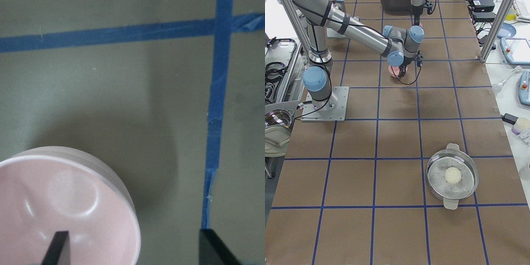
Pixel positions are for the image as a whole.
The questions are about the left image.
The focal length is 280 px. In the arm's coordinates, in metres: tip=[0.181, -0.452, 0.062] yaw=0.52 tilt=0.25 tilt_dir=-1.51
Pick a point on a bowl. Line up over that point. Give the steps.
Bowl: at (40, 219)
Spot straight below the gripper: (137, 186)
Error right in the picture: about -0.085 m
Error up in the picture: about -0.036 m
Picture right, in the arm's axes = (cos(yaw), sin(yaw)) = (cos(0.52), sin(0.52)) = (0.868, 0.497)
Picture up, in the arm's axes = (-sin(yaw), cos(yaw)) = (-0.497, 0.868)
Move = error right * picture right + error up * picture up = -0.085 * (0.868, 0.497) + (-0.036) * (-0.497, 0.868) = (-0.056, -0.073) m
Goal = tip + move = (0.181, -0.452) + (-0.056, -0.073) = (0.125, -0.525) m
Length of the move = sqrt((-0.056)^2 + (-0.073)^2) = 0.092 m
Lined up already (within 0.02 m)? 0.092 >= 0.02, so no
